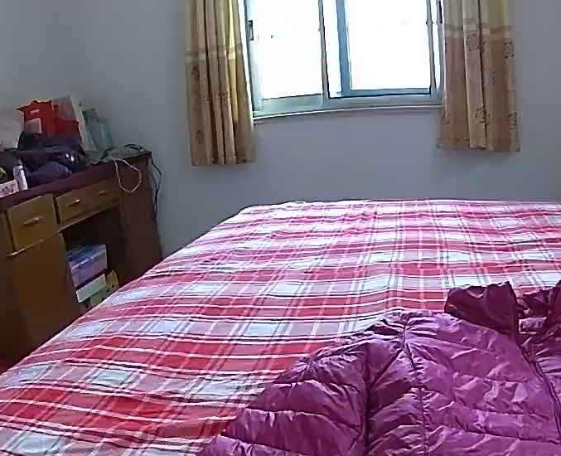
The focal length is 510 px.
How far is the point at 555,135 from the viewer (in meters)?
2.160

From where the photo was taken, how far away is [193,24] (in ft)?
8.132

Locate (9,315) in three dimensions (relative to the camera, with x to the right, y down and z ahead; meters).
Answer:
(-1.094, 0.286, 1.830)

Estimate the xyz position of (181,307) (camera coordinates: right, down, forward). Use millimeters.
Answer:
(-176, 135, 890)

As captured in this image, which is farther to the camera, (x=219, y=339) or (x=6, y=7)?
(x=6, y=7)

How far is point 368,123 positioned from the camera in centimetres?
244.9

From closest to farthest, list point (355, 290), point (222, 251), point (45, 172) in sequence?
point (355, 290)
point (222, 251)
point (45, 172)

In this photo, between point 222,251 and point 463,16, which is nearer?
point 222,251

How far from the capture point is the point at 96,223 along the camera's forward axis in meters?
2.465

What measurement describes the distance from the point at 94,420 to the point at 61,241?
166.2cm

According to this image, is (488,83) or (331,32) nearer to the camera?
(488,83)

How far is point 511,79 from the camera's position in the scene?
211.5cm

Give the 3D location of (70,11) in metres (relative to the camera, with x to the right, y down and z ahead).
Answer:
(-1.292, -1.368, 2.742)

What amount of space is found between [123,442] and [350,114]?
2172mm

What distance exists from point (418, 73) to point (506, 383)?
2166 mm

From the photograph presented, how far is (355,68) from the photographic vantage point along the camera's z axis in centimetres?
250.4

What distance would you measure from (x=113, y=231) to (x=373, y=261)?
1831 millimetres

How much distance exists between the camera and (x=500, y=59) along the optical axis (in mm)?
2102

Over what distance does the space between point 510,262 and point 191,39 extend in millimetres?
2084

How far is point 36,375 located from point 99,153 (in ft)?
6.681

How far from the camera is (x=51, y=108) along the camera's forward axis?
7.952 ft

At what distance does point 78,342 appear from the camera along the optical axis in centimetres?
79.8

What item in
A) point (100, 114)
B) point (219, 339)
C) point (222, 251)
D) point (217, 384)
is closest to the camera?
point (217, 384)
